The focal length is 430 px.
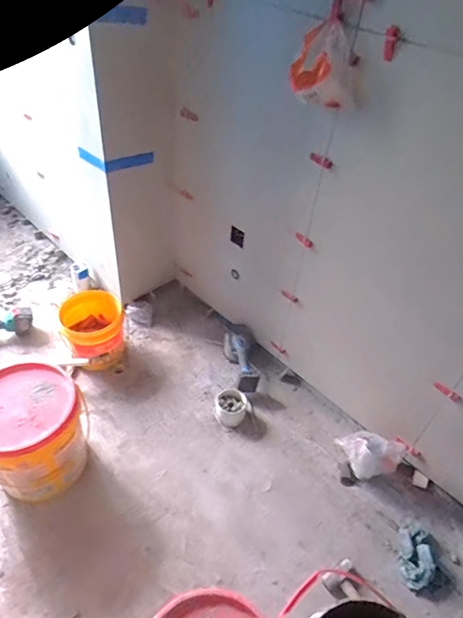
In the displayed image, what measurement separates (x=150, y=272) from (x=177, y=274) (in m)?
0.139

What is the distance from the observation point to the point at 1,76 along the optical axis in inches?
71.32

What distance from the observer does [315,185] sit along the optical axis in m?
1.314

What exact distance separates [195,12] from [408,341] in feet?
3.915

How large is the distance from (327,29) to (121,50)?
2.557 feet

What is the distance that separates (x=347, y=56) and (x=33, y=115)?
134.4 cm

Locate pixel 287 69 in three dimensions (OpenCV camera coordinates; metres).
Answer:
(0.151, -0.640, 1.162)

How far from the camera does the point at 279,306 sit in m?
1.699

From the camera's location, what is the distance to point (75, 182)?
5.903 ft

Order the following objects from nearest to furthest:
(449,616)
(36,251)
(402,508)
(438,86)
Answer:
(438,86) → (449,616) → (402,508) → (36,251)

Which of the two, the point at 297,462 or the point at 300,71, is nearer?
the point at 300,71

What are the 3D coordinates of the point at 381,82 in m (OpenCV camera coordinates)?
(0.393, -0.595, 1.143)

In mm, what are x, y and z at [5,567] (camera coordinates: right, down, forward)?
(-652, 743, 1253)

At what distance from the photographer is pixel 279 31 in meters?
1.144

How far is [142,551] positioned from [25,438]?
490 mm

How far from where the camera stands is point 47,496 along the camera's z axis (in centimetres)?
139.8

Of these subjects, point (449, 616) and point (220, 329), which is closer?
point (449, 616)

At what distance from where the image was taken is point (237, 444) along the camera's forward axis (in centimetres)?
159.9

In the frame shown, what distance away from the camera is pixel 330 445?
161.5cm

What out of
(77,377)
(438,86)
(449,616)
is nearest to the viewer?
(438,86)

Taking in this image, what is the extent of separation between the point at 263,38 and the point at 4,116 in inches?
53.94

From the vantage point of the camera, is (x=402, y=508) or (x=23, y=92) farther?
(x=23, y=92)

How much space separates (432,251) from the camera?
1208 millimetres
